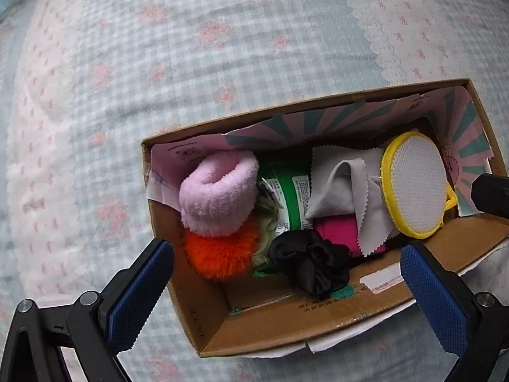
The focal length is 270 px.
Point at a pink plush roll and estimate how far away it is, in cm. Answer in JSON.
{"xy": [219, 194], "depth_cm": 18.5}
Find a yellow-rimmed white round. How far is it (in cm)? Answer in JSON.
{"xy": [418, 194], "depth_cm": 24.7}
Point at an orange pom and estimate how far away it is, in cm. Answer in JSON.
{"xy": [216, 257], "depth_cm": 20.3}
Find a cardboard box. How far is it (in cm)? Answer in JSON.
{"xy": [219, 325], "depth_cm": 20.4}
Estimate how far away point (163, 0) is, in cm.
32.1
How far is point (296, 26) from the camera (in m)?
0.326
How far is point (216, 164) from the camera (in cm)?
21.0
